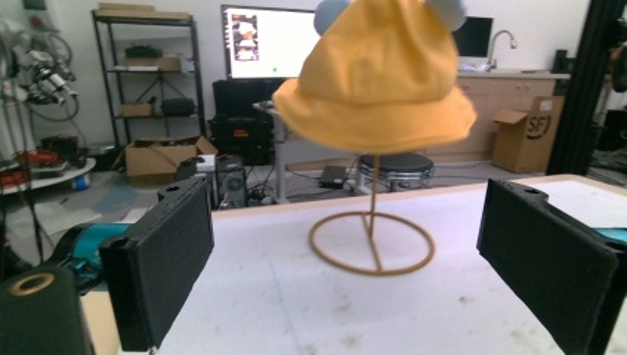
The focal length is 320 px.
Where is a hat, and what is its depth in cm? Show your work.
Position in the image: (373, 99)
Endpoints: (274, 100), (456, 59)
Size in pixels = sqrt((456 - 274)^2 + (100 - 59)^2) = 187 px
Physical size ≈ 18.4 cm
Distance = focal length * physical size / size in pixels = 320 * 18.4 / 187 = 31.5 cm
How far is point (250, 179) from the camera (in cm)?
257.0
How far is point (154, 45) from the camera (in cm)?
280.1
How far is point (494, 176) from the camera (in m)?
2.736
